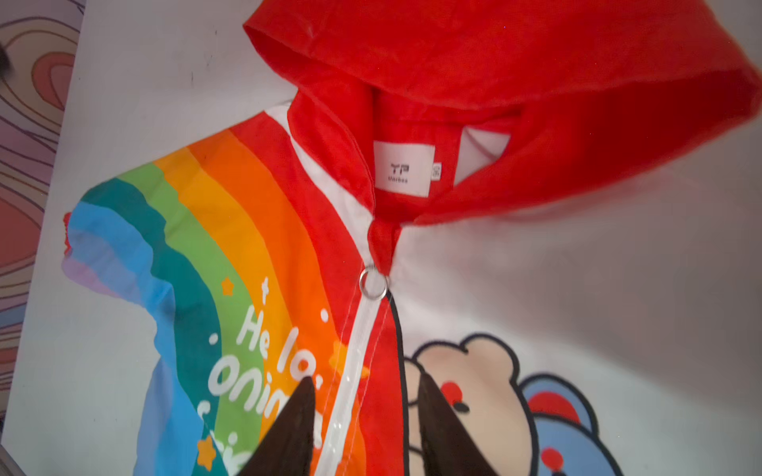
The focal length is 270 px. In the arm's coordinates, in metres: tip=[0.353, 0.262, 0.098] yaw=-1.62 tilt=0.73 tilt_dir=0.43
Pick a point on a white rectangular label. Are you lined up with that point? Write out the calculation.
White rectangular label: pixel (403, 161)
Where the gripper would land if it went straight down: (422, 345)
Error right in the image ~ -0.010 m
Error up in the image ~ 0.114 m
Image right, in the arm's axes = (cos(yaw), sin(yaw)) = (cos(-1.62), sin(-1.62)) = (-0.049, -0.999)
Image up, in the arm's axes = (-sin(yaw), cos(yaw)) = (0.999, -0.049)
Move = error right * image right + error up * image up = -0.010 * (-0.049, -0.999) + 0.114 * (0.999, -0.049) = (0.114, 0.004) m
Target = tip + move = (0.353, 0.262) + (0.114, 0.004) = (0.467, 0.266) m
Length of the move = sqrt(0.114**2 + 0.004**2) = 0.114 m
Lined up (within 0.02 m)? 0.114 >= 0.02, so no
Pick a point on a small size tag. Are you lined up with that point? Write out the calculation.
Small size tag: pixel (437, 164)
Where the gripper would land if it went straight down: (422, 345)
Error right in the image ~ 0.014 m
Error up in the image ~ 0.108 m
Image right, in the arm's axes = (cos(yaw), sin(yaw)) = (cos(-1.62), sin(-1.62)) = (-0.049, -0.999)
Image up, in the arm's axes = (-sin(yaw), cos(yaw)) = (0.999, -0.049)
Move = error right * image right + error up * image up = 0.014 * (-0.049, -0.999) + 0.108 * (0.999, -0.049) = (0.107, -0.019) m
Target = tip + move = (0.353, 0.262) + (0.107, -0.019) = (0.460, 0.243) m
Length of the move = sqrt(0.107**2 + (-0.019)**2) = 0.109 m
Lined up (within 0.02 m)? 0.109 >= 0.02, so no
